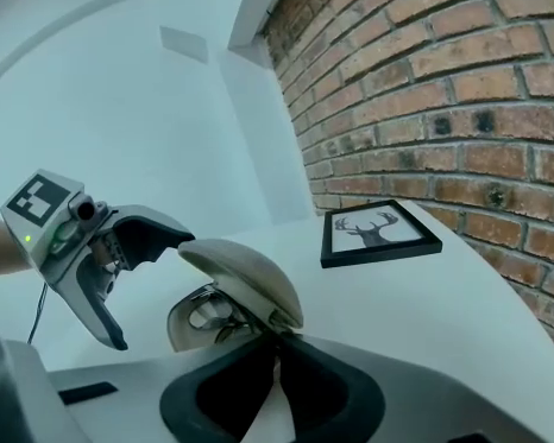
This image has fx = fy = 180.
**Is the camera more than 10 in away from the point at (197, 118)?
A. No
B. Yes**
B. Yes

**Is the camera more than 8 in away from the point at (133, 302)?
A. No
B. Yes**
B. Yes

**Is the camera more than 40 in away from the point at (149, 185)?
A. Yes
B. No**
B. No

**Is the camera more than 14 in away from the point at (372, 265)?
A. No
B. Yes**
A. No

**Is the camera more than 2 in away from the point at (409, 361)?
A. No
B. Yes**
B. Yes

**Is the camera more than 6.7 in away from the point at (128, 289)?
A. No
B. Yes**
B. Yes

